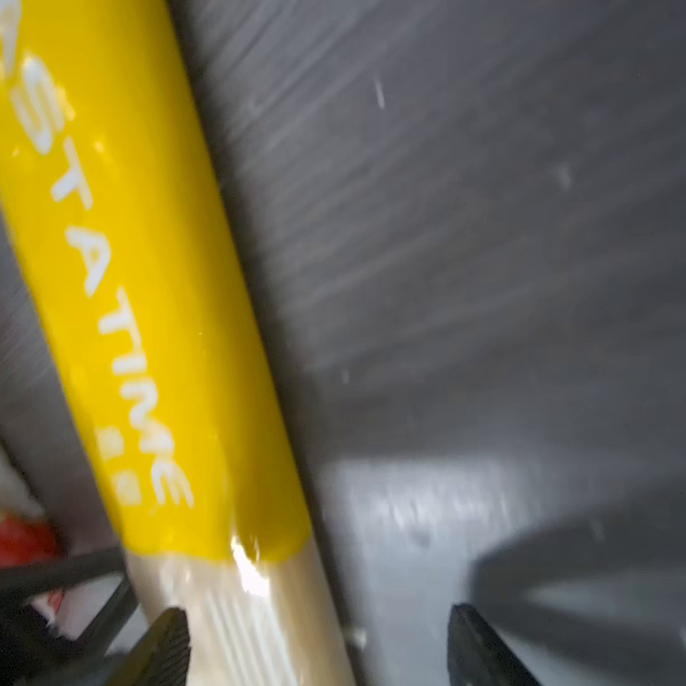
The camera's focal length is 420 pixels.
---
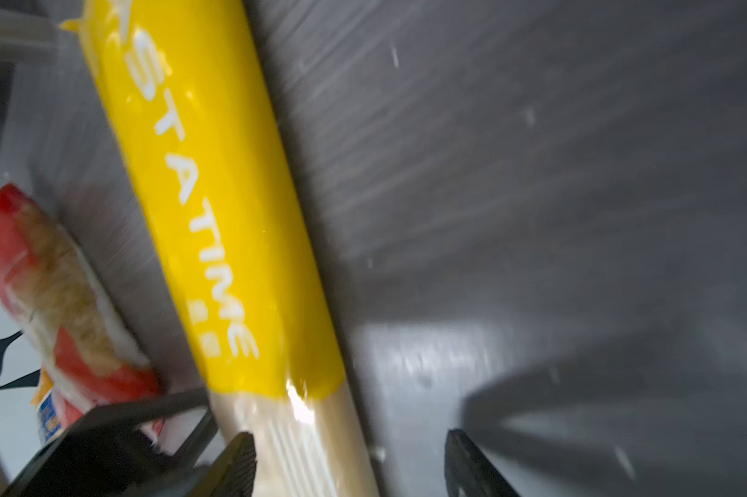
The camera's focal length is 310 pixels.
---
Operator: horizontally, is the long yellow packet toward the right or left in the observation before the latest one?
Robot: left
